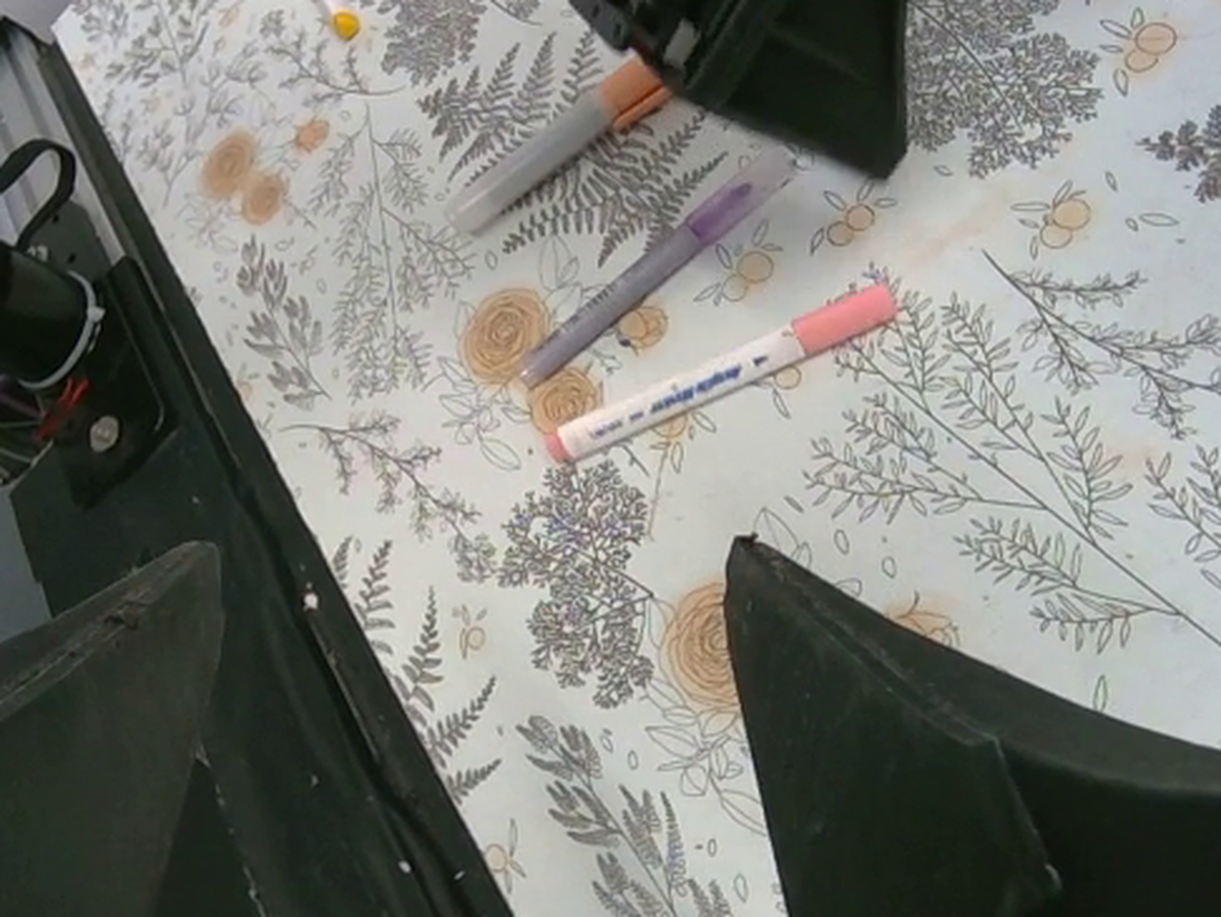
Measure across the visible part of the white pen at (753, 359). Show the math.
Real span ≈ 12.2 cm
Endpoints: (548, 451), (893, 298)
Span in the image = √((893 - 548)² + (451 - 298)²) = 377 px
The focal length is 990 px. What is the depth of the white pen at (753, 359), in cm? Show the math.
Distance from the camera = focal length · real span / span in the image = 990 · 12.2 / 377 = 32.0 cm
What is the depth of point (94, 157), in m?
0.59
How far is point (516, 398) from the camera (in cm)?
37.3
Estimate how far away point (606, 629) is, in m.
0.33
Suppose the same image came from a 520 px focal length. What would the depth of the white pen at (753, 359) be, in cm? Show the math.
Distance from the camera = focal length · real span / span in the image = 520 · 12.2 / 377 = 16.8 cm
